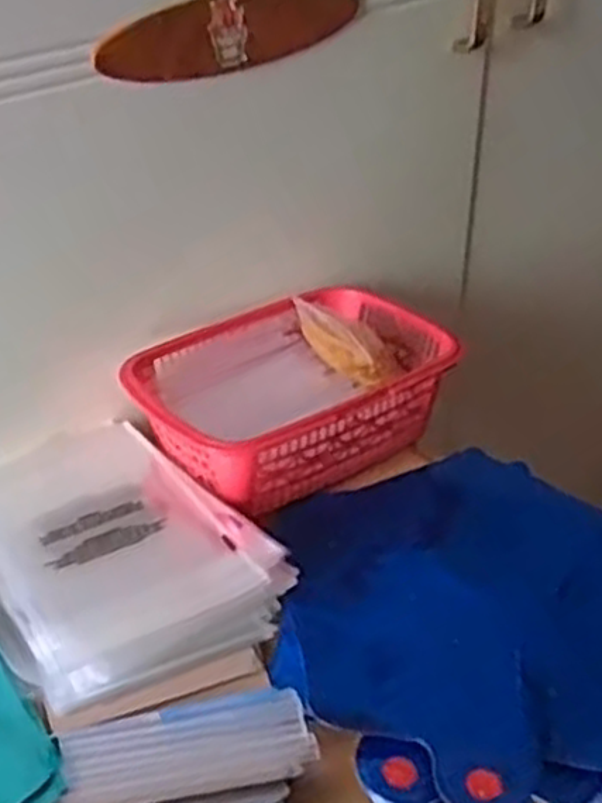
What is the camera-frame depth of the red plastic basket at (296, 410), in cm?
66.0
